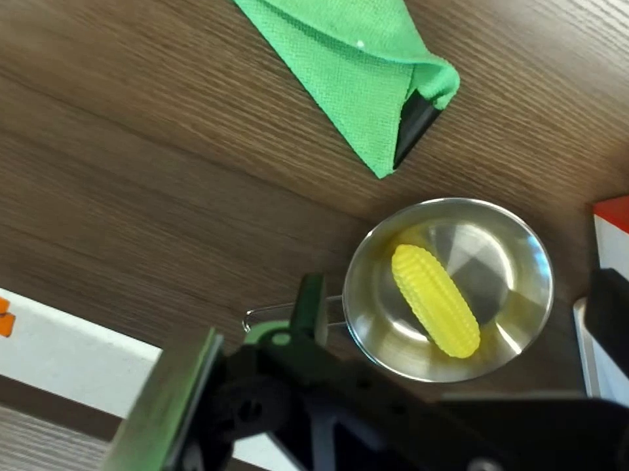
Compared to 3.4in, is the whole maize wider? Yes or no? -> No
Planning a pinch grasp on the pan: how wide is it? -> 5.5in
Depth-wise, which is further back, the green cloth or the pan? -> The pan
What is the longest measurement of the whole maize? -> 3.9in
